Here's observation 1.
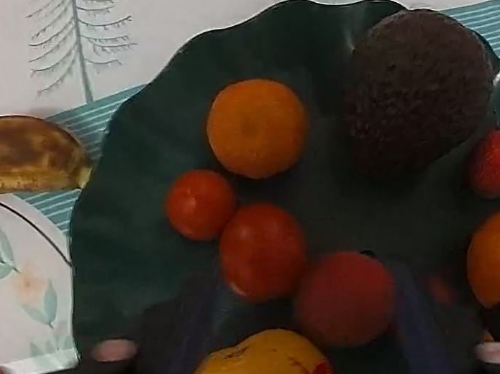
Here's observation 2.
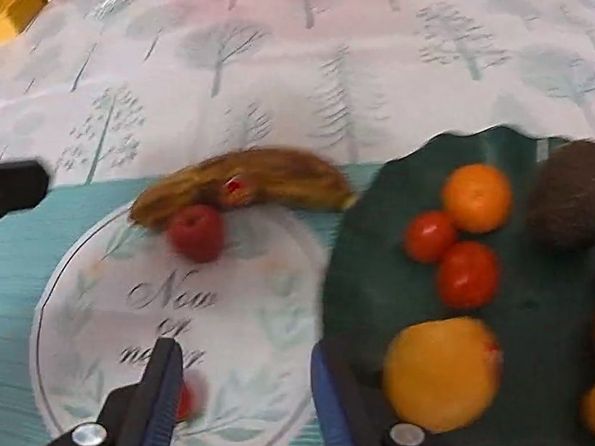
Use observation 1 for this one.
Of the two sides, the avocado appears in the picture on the right.
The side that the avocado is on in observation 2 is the right.
